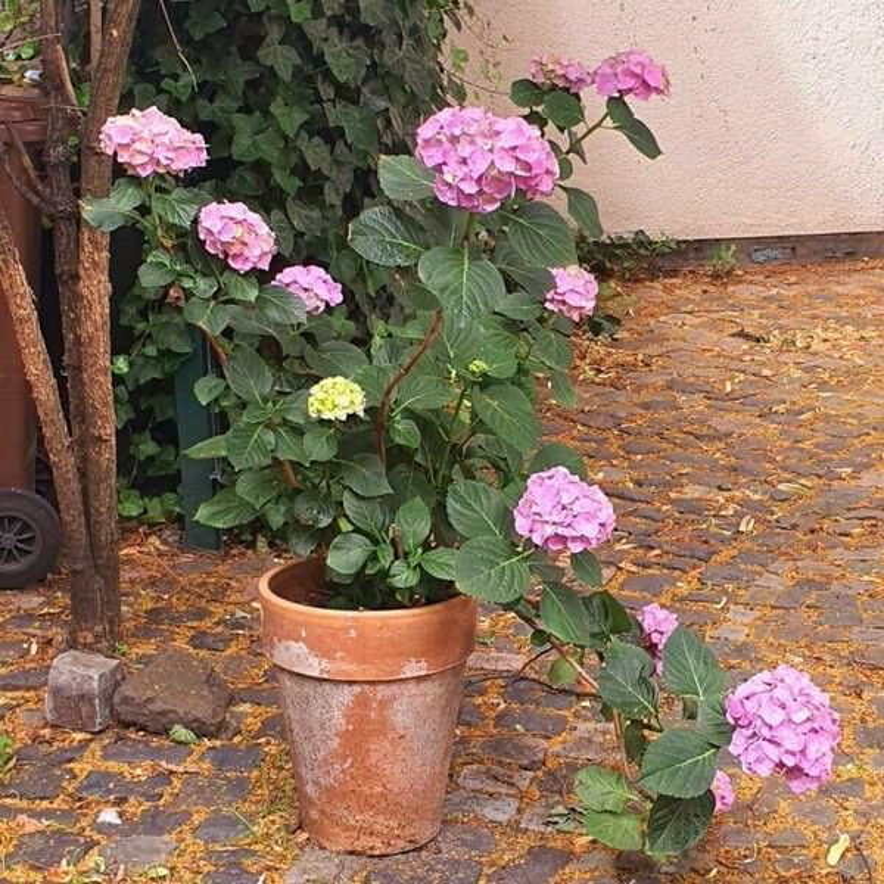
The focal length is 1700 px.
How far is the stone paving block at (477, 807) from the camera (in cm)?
375.0
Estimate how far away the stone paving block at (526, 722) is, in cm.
418.8
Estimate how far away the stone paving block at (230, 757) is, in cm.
397.5
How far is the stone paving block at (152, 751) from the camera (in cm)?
400.0
